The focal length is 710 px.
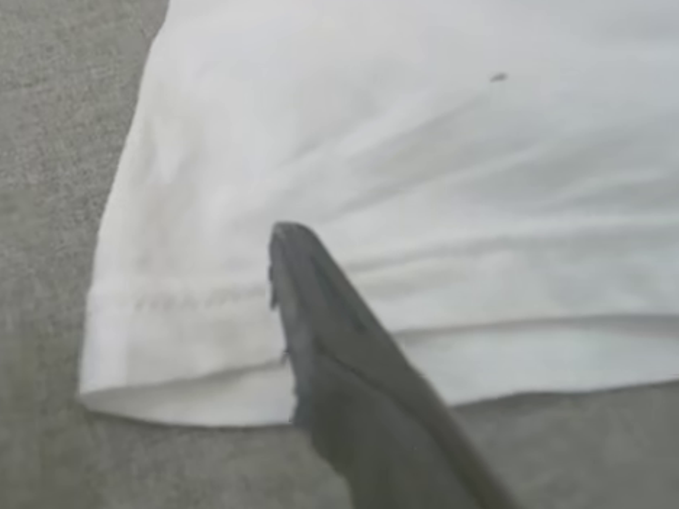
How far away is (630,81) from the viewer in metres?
0.132

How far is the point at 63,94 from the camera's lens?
0.130 metres

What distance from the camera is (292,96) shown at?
130 mm

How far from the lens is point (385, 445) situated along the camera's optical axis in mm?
79

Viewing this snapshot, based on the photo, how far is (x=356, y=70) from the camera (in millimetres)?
131

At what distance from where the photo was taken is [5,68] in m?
0.130

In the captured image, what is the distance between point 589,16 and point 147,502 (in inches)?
4.30

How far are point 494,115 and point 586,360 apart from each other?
0.138ft

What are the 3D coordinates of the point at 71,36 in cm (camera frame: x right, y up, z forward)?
(-5.5, 4.6, 13.9)

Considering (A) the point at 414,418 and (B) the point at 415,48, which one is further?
(B) the point at 415,48

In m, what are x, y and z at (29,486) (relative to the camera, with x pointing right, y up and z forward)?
(-0.043, -0.033, 0.096)

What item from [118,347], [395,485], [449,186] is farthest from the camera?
[449,186]

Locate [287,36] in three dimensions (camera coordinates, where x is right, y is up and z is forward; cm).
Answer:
(-0.9, 4.1, 13.5)

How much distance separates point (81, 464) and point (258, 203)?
0.165ft

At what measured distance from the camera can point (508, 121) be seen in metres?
0.128

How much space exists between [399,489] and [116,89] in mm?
95

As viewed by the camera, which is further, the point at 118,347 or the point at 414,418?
the point at 118,347

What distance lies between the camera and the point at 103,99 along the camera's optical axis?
0.133m

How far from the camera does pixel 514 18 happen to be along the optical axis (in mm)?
135

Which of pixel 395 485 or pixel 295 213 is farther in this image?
pixel 295 213

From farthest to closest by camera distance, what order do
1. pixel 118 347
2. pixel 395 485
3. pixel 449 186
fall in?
pixel 449 186 → pixel 118 347 → pixel 395 485

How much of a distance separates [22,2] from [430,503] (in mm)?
129

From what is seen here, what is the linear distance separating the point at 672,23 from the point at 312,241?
7.7 centimetres
